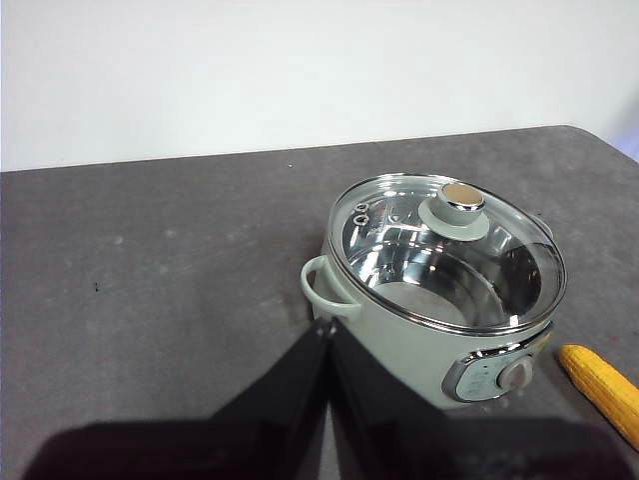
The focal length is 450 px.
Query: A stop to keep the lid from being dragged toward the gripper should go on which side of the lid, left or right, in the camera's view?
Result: Left
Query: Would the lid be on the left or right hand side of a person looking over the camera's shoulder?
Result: Right
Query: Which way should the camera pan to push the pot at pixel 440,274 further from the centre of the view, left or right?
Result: Left
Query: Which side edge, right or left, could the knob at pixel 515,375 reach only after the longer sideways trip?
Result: Left
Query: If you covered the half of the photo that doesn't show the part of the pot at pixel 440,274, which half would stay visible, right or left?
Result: Right
